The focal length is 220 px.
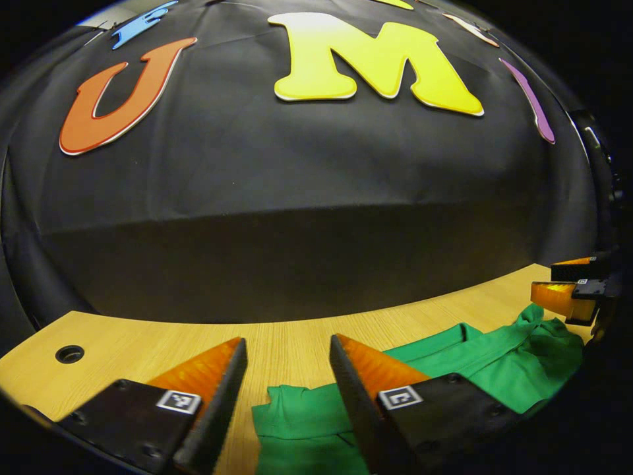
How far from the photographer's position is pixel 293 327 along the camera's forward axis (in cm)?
24.3

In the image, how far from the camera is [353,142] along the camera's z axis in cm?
22.7

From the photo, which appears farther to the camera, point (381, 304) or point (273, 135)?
point (381, 304)

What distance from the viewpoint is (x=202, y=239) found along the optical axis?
215mm

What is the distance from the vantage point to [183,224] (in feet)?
0.679

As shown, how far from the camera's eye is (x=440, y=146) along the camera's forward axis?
0.819ft

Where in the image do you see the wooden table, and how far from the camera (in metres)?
[136,343], 0.162 metres

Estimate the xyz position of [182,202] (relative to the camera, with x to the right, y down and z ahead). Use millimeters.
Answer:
(-151, -46, 202)

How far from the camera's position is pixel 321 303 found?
10.16 inches

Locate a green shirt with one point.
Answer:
(466,363)

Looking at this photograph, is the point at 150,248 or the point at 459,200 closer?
the point at 150,248

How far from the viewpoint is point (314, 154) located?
22.2cm

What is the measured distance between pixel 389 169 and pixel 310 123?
11.4 cm

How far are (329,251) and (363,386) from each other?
18.2 centimetres

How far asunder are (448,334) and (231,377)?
25.7 centimetres

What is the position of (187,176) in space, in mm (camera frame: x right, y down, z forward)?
(-145, -81, 199)

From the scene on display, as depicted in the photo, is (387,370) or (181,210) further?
(181,210)

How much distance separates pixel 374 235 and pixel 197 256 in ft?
0.699

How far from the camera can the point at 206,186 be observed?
0.672 feet
